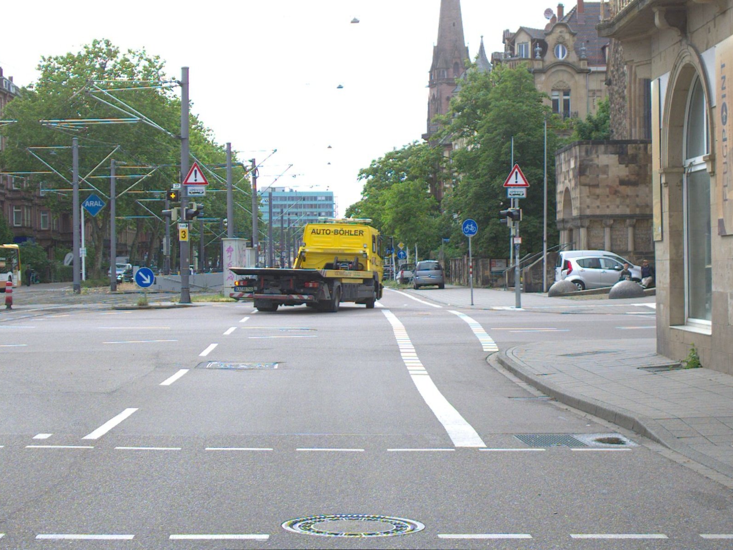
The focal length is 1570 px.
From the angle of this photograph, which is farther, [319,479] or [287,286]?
[287,286]

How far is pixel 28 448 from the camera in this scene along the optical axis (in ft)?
40.0

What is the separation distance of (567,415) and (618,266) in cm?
4909

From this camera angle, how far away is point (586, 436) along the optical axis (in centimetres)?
1353

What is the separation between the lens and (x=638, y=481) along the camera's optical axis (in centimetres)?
1058

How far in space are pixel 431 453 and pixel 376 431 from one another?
5.64 ft

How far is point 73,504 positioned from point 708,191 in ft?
44.2

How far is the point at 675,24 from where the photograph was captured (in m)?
19.8

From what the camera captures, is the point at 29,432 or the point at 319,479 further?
the point at 29,432

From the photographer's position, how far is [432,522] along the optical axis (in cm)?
885

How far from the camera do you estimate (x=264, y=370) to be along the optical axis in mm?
21800

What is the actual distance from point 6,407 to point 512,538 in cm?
847

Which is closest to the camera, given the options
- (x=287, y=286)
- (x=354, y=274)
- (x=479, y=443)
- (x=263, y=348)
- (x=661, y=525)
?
(x=661, y=525)

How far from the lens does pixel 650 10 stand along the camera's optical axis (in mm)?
20567

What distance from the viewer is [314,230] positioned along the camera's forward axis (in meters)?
49.0

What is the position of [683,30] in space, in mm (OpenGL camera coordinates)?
(4023, 3091, -19983)

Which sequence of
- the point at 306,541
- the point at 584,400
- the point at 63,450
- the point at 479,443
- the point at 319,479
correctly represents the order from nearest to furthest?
1. the point at 306,541
2. the point at 319,479
3. the point at 63,450
4. the point at 479,443
5. the point at 584,400

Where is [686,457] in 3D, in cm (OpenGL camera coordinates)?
(243, -138, -1197)

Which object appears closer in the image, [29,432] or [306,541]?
[306,541]

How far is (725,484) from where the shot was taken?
10.6 meters

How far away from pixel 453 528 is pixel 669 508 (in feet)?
5.25

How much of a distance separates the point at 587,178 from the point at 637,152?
2.79 metres

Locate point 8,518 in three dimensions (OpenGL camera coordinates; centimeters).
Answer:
(-203, -137, -886)
